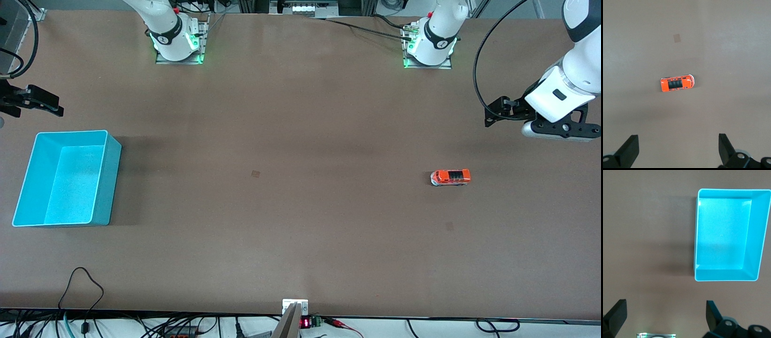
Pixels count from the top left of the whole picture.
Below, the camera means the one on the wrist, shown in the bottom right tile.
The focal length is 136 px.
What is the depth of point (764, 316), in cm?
66.6
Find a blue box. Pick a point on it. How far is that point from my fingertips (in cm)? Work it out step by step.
Where the fingertips would meet: pixel (667, 303), depth ≈ 16.4 cm
Blue box: pixel (761, 236), depth ≈ 48.2 cm
Ahead = object depth - fingertip depth = 48.2 - 16.4 = 31.8 cm
Right of the fingertips ≈ 31.7 cm
Down from the fingertips ≈ -12.4 cm
Total distance = √(ahead² + right² + down²) = √(31.8² + 31.7² + (-12.4)²) = 46.6 cm
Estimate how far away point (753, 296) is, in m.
0.64
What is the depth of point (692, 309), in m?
0.65
